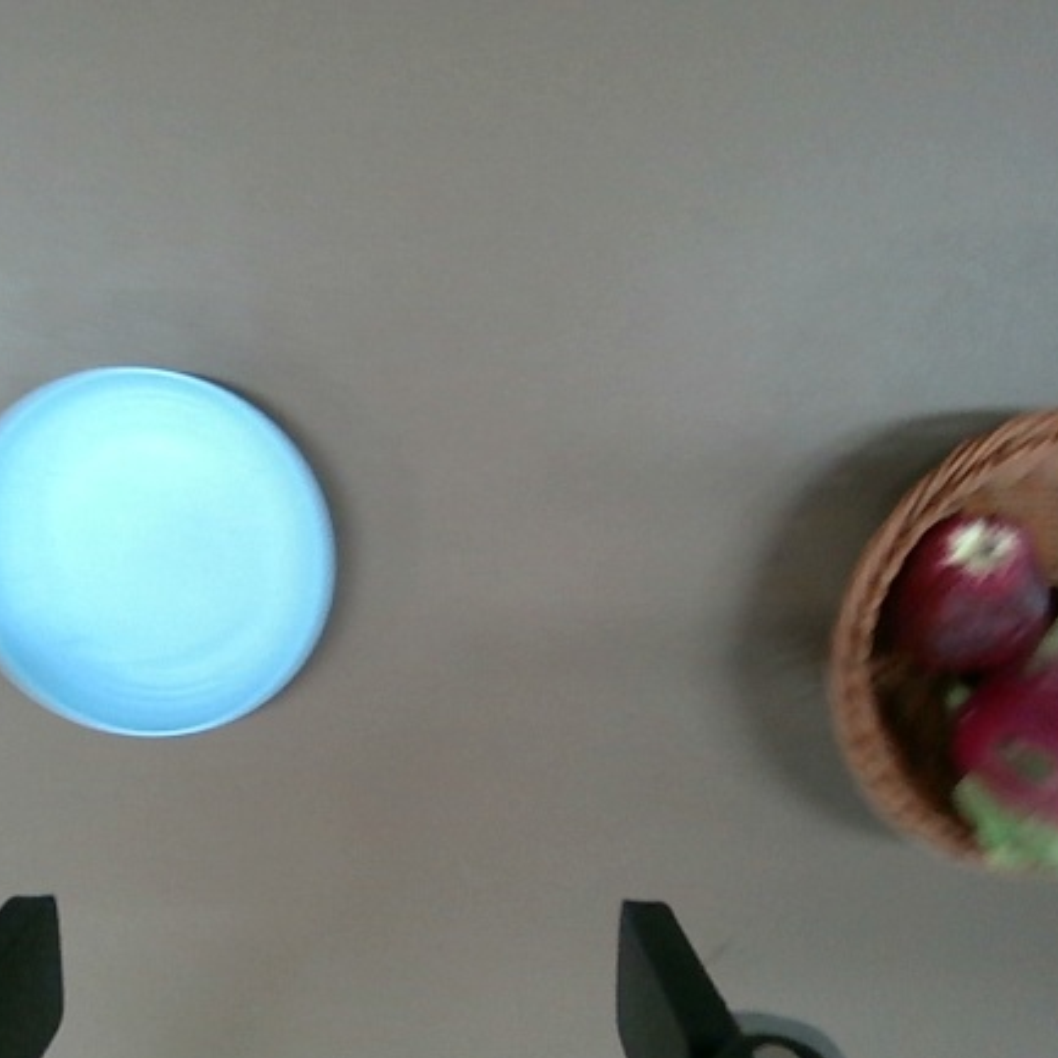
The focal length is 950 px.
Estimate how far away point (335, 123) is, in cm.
47.5
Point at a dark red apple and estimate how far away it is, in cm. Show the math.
Location: (968, 599)
Opposite edges: (970, 516), (970, 670)
Size in pixels = 670 - 516 = 154 px
Real size: about 7.5 cm
Depth = focal length * real size / size in pixels = 950 * 7.5 / 154 = 46.3 cm
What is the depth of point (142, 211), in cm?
48.5
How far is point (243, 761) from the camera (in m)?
0.55
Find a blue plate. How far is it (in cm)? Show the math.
Location: (142, 555)
Opposite edges: (142, 370), (142, 734)
Size in pixels = 734 - 370 = 364 px
Real size: about 19.8 cm
Depth = focal length * real size / size in pixels = 950 * 19.8 / 364 = 51.7 cm
